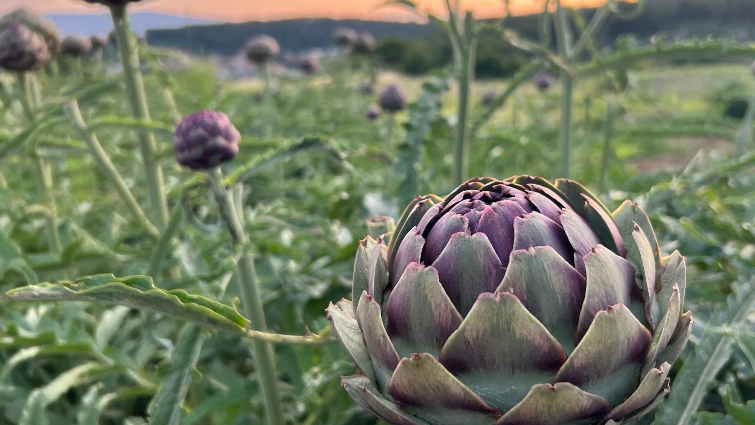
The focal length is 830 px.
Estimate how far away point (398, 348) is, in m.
0.543
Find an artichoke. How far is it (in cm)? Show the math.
Location: (205, 140)
Opposite edges: (173, 148), (238, 132)
Apparent size = √((238 − 173)² + (148 − 132)²) = 67 px
Actual size ≈ 6.0 cm
Distance from the camera = focal length × actual size ÷ apparent size = 830 × 6.0 ÷ 67 = 74.3 cm
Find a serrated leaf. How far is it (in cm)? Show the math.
Location: (137, 299)
Opposite edges: (10, 290), (246, 319)
Apparent size = √((246 − 10)² + (319 − 290)²) = 238 px
Actual size ≈ 16.1 cm
Distance from the camera = focal length × actual size ÷ apparent size = 830 × 16.1 ÷ 238 = 56.1 cm
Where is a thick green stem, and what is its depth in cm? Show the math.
Location: (140, 112)
Opposite edges: (117, 5), (164, 227)
Apparent size = √((164 − 117)² + (227 − 5)²) = 227 px
Actual size ≈ 25.1 cm
Distance from the camera = focal length × actual size ÷ apparent size = 830 × 25.1 ÷ 227 = 91.8 cm
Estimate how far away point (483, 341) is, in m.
0.510
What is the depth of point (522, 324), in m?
0.504
